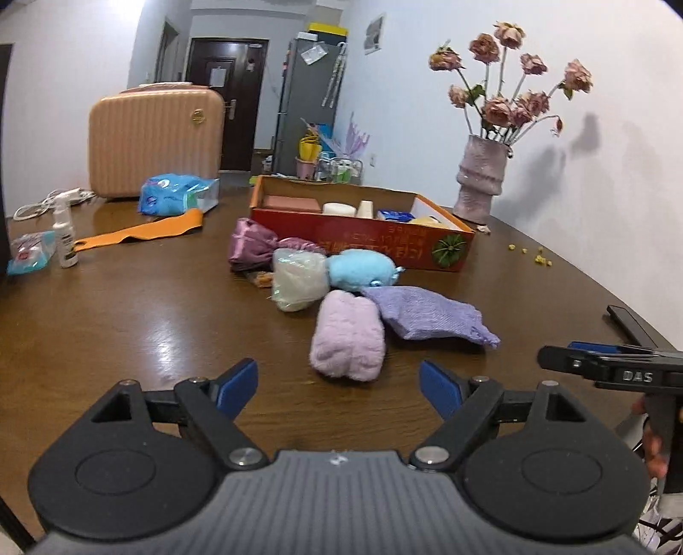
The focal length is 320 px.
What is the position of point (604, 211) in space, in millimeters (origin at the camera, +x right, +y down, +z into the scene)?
(672, -188, 591)

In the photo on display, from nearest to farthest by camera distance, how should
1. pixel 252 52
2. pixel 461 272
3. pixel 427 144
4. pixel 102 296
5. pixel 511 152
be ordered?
pixel 102 296, pixel 461 272, pixel 511 152, pixel 427 144, pixel 252 52

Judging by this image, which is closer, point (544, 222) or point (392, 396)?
point (392, 396)

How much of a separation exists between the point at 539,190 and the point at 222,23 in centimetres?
486.0

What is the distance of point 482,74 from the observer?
0.98 metres

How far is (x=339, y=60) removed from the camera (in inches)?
102.34

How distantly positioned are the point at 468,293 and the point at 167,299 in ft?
1.26

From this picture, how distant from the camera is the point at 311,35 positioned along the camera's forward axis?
2.42m

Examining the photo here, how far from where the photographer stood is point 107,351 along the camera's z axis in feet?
0.72

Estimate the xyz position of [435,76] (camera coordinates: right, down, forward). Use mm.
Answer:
(474, -1038, 1296)

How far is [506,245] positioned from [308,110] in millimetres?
2788

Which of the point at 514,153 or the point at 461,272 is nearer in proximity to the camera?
the point at 461,272

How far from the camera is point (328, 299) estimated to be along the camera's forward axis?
28.5cm

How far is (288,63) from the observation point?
2.55m

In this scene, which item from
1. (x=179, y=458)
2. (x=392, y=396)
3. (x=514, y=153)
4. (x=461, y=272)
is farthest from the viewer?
(x=514, y=153)

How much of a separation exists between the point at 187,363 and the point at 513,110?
825 mm

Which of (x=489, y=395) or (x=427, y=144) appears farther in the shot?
(x=427, y=144)

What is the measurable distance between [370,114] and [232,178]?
2524mm

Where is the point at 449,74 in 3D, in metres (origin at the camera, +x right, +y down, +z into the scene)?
(0.506, -0.973, 1.184)

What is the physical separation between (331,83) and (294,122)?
553 mm

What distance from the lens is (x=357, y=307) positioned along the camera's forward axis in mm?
285

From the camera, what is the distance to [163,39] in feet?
7.76

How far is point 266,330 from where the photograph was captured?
0.29 metres
